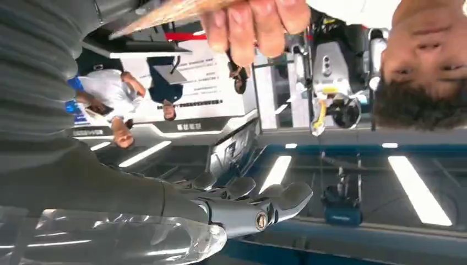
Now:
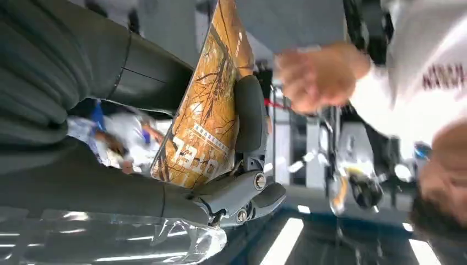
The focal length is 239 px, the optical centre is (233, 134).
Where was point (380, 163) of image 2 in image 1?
[355, 79]
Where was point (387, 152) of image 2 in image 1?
[362, 67]
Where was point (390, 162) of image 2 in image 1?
[365, 77]
